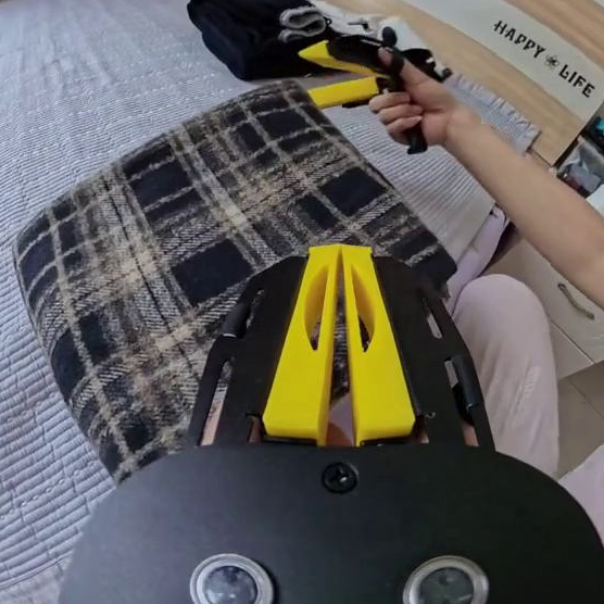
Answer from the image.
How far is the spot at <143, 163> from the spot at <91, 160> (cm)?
Roughly 20.1 cm.
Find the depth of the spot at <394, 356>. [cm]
That's 7.9 cm.
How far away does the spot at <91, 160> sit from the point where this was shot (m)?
Roughly 0.375 m.
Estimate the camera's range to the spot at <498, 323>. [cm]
Its depth is about 34.6 cm.
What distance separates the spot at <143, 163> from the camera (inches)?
The spot at <143, 163> sits about 10.7 in away.
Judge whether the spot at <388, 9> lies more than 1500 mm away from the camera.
no
